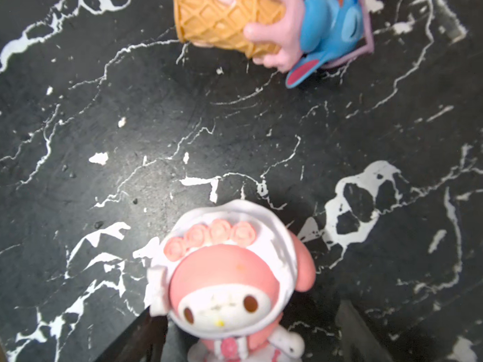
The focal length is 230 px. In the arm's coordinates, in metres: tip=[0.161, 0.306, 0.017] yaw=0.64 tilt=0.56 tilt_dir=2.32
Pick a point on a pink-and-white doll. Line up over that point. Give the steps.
Pink-and-white doll: pixel (228, 288)
Going straight down, the gripper lands at: (254, 315)
Error right in the image: about -0.006 m
Error up in the image: about 0.018 m
Image right, in the arm's axes = (cos(yaw), sin(yaw)) = (cos(0.64), sin(0.64)) = (0.802, 0.597)
Image up, in the arm's axes = (-sin(yaw), cos(yaw)) = (-0.597, 0.802)
Move = error right * image right + error up * image up = -0.006 * (0.802, 0.597) + 0.018 * (-0.597, 0.802) = (-0.016, 0.011) m
Target = tip + move = (0.161, 0.306) + (-0.016, 0.011) = (0.145, 0.317) m
Distance to move = sqrt((-0.016)^2 + 0.011^2) = 0.019 m
Already lined up (within 0.02 m)? 0.019 < 0.02, so yes
